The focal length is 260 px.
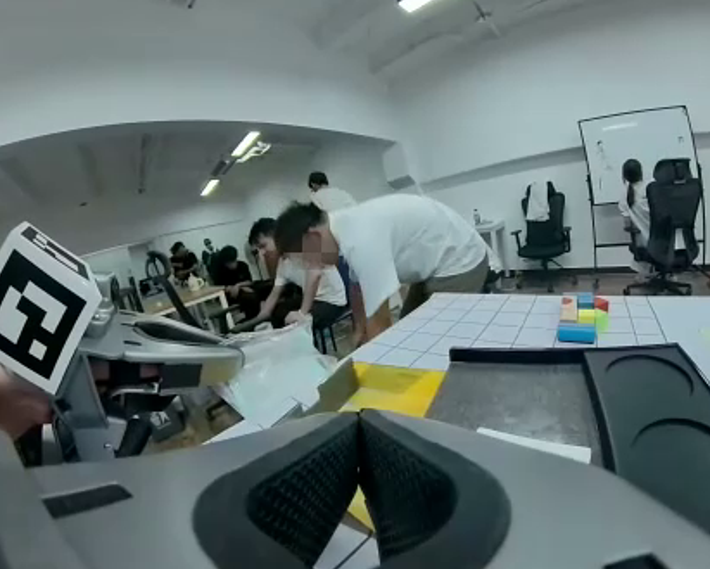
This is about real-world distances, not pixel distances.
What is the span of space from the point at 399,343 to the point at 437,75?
3846mm

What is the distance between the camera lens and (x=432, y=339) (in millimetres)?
490

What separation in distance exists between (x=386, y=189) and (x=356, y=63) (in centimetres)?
182.5

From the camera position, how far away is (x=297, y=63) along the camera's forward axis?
7.505 feet

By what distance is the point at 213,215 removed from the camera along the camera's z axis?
4.44 m

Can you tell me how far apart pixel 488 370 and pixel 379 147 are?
3922 millimetres

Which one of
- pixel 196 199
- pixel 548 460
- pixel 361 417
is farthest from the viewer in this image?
pixel 196 199

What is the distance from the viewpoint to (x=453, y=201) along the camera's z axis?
3.31 metres

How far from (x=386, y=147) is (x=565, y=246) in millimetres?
2729

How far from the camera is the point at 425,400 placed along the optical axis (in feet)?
1.03

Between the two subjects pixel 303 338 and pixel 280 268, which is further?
pixel 280 268

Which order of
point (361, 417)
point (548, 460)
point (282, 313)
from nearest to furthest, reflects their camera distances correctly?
point (548, 460)
point (361, 417)
point (282, 313)

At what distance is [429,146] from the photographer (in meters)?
3.26

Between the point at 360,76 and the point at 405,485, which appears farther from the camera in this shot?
the point at 360,76

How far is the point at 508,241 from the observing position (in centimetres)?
295.1

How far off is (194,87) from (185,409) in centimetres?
252.8

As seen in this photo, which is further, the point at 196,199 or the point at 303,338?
the point at 196,199

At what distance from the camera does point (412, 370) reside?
32.9 centimetres

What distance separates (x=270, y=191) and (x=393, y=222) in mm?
4478

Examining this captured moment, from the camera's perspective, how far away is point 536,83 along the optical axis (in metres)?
2.10

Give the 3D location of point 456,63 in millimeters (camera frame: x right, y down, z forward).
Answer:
(1289, -2845, 2600)

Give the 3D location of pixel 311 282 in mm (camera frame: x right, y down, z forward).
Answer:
(-270, -11, 1613)

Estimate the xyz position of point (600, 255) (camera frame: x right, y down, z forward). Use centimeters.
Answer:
(267.1, -31.2, 218.8)
